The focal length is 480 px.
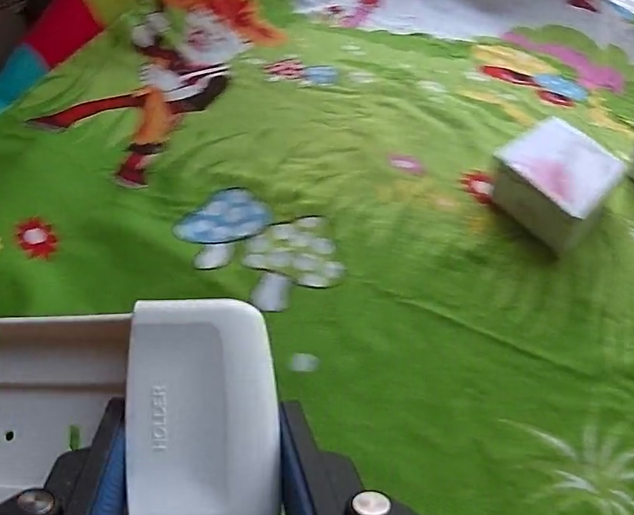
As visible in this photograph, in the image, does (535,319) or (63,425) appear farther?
(535,319)

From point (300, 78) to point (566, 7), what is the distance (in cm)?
35.7

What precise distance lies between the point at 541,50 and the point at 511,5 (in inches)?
3.07

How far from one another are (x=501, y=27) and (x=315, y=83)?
0.258 meters

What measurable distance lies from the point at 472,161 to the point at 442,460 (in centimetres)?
20.6

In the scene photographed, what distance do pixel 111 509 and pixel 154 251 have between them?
201 millimetres

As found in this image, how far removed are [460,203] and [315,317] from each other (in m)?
0.125

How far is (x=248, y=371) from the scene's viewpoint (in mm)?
109

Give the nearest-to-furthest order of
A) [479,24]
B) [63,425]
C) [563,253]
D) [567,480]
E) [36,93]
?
[63,425] → [567,480] → [563,253] → [36,93] → [479,24]

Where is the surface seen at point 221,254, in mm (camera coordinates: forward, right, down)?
(267, -53, -2)

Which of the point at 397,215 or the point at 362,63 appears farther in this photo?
the point at 362,63

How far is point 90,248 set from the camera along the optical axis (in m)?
0.263

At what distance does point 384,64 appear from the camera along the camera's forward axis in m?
0.404

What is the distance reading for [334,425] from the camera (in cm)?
20.9

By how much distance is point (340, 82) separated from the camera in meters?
0.383

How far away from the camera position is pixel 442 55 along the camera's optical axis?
426mm

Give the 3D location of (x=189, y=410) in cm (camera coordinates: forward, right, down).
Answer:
(10.1, -2.8, 3.4)

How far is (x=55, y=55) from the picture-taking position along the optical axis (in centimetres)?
32.8

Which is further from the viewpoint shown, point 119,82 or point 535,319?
point 119,82

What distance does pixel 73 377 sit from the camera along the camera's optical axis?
0.118 meters

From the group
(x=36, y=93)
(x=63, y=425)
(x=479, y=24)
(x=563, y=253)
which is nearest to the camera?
(x=63, y=425)

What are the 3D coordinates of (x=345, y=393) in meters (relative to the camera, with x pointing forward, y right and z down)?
(0.219, 0.015, 0.062)

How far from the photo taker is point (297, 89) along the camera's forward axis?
1.231 ft
